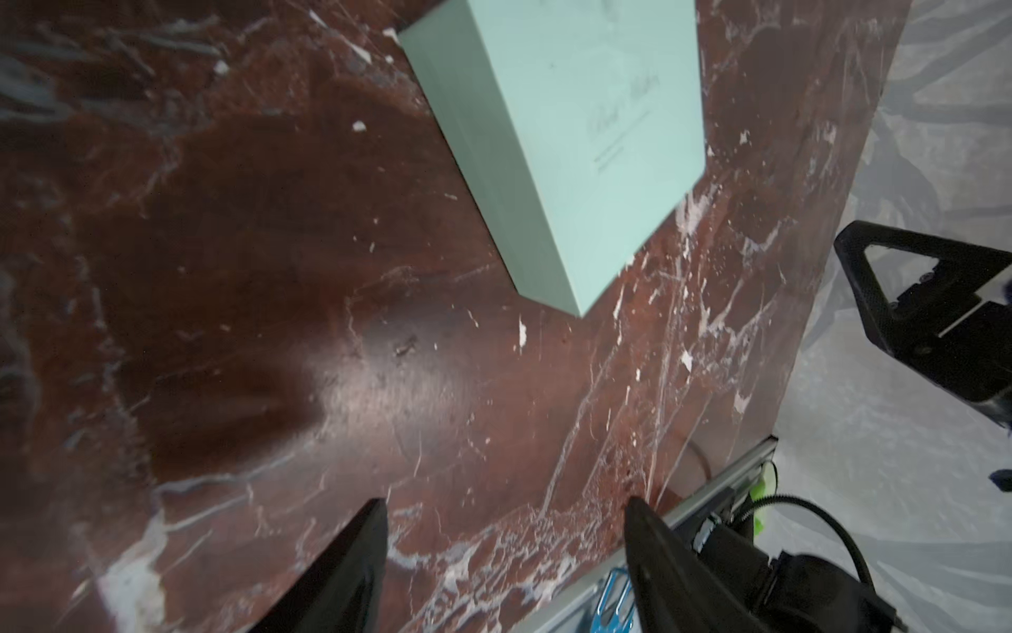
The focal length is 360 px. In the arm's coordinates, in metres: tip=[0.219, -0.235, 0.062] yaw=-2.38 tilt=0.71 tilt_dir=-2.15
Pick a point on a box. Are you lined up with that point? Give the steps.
Box: pixel (560, 86)
Spot straight below the gripper: (412, 420)
Error right in the picture ≈ 0.036 m
Error up in the picture ≈ 0.103 m
Picture right, in the arm's axes = (cos(yaw), sin(yaw)) = (cos(-2.38), sin(-2.38)) = (-0.724, -0.690)
Picture up, in the arm's axes = (-sin(yaw), cos(yaw)) = (0.690, -0.724)
Move = error right × picture right + error up × picture up = 0.036 × (-0.724, -0.690) + 0.103 × (0.690, -0.724) = (0.045, -0.099) m
New position = tip + move = (0.219, -0.235) + (0.045, -0.099) = (0.264, -0.334) m
Length of the move = √(0.045² + (-0.099)²) = 0.109 m
Lined up (within 0.02 m)? 0.109 ≥ 0.02, so no
